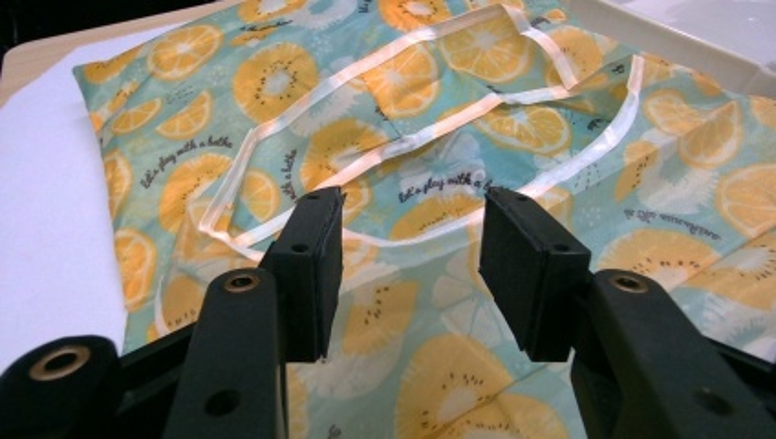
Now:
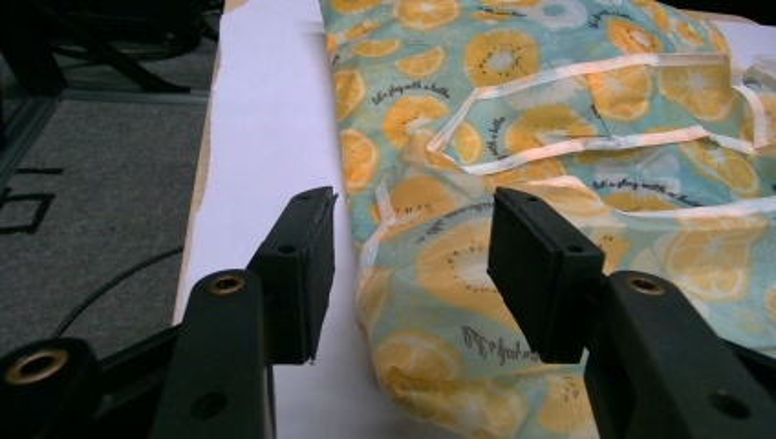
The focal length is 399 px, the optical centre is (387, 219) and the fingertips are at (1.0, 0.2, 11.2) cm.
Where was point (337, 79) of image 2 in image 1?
[107, 168]
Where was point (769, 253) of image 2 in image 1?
[591, 218]
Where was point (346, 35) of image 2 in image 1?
[110, 108]
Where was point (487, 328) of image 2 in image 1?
out of view
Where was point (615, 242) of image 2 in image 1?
[396, 289]
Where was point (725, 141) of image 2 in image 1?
[530, 97]
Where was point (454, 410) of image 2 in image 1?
out of view
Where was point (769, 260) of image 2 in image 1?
[593, 226]
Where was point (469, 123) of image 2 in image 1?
[258, 170]
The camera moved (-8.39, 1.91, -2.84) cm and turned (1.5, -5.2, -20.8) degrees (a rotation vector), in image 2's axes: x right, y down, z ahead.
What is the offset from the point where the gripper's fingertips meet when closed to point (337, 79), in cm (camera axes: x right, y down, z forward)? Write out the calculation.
In image 1: (107, 168)
Lens distortion: small
Corrected for the turn = (107, 168) rotated by (-1.5, 5.2, 20.8) degrees = (190, 97)
Shift in x = 190 - 337 = -147 px
Pixels from centre = 190 - 387 = -197 px
Depth = (focal length * move right - pixels from centre * move ahead) / shift = (399 * (-8.39) - (-197) * (-2.84)) / (-147) = (-3347.61 - 559.48) / (-147) = -3907.09 / (-147) = 26.6 cm
Right of the camera = (x - centre x) * depth / focal length = (337 - 387) * 26.6 / 399 = -3.3 cm
Down from the camera = (y - centre y) * depth / focal length = (79 - 219) * 26.6 / 399 = -9.3 cm
From the fingertips = (right, down, depth) - fingertips = (-3.3, -9.3, 26.6) - (1.0, 0.2, 11.2) = (-4.3, -9.5, 15.4) cm
Would the fingertips close on that exact spot? no
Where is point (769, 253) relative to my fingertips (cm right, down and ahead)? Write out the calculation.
In image 1: (591, 218)
Lens distortion: small
Corrected for the turn = (591, 218) rotated by (-1.5, 5.2, 20.8) degrees = (623, 312)
Shift in x = 623 - 769 = -146 px
Pixels from centre = 623 - 387 = 236 px
Depth = (focal length * move right - pixels from centre * move ahead) / shift = (399 * (-8.39) - 236 * (-2.84)) / (-146) = (-3347.61 - (-670.24)) / (-146) = -2677.37 / (-146) = 18.3 cm
Right of the camera ~ 17.7 cm
Down from the camera ~ 1.6 cm
From the fingertips = (right, down, depth) - fingertips = (17.7, 1.6, 18.3) - (1.0, 0.2, 11.2) = (16.7, 1.4, 7.1) cm
Would the fingertips close on that exact spot? no
